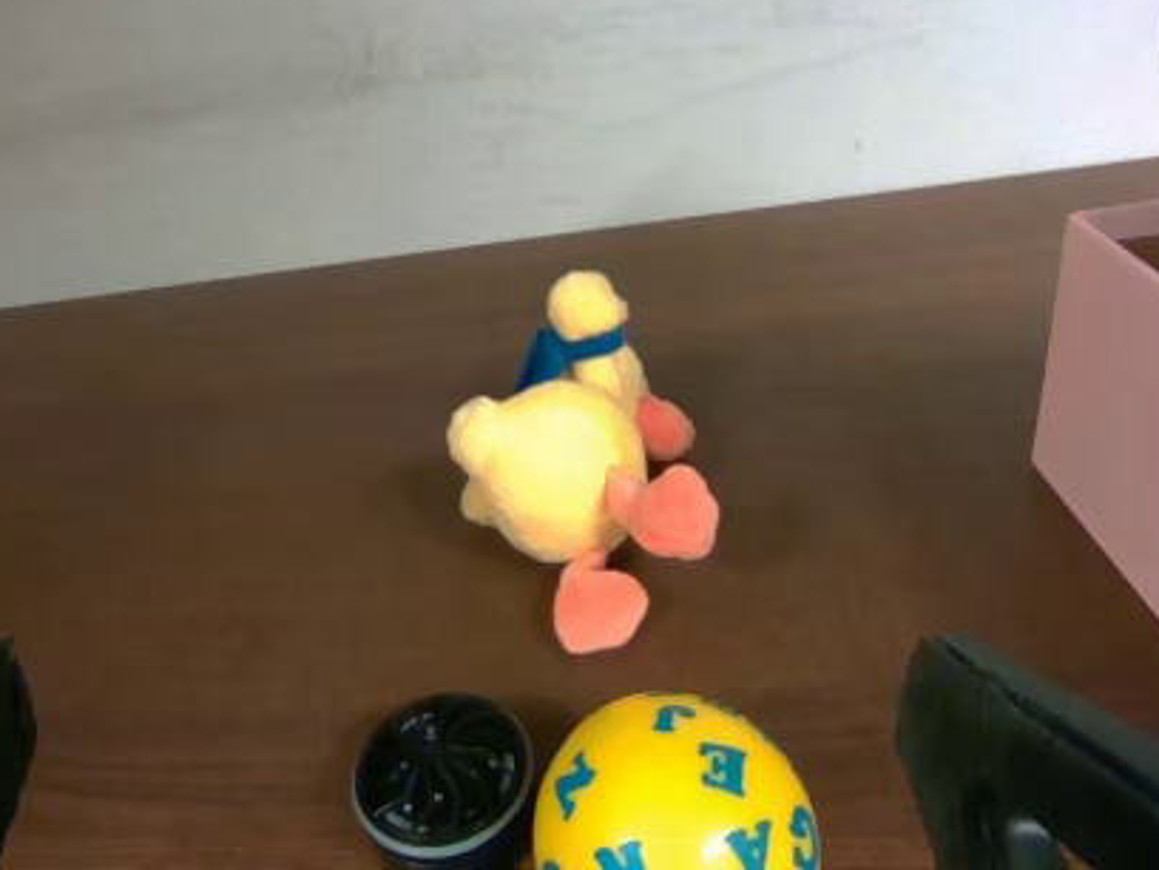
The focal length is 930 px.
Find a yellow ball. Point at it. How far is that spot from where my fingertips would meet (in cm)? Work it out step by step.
Where the fingertips would meet: pixel (462, 687), depth ~ 9.5 cm
Yellow ball: pixel (674, 794), depth ~ 20.8 cm
Forward = object depth - fingertip depth = 20.8 - 9.5 = 11.3 cm
Right of the fingertips ~ 4.7 cm
Down from the fingertips ~ 6.5 cm
Total distance = sqrt(forward**2 + right**2 + down**2) = sqrt(11.3**2 + 4.7**2 + 6.5**2) = 13.9 cm
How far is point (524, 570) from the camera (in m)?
0.355
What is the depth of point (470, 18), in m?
0.569
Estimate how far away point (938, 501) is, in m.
0.344
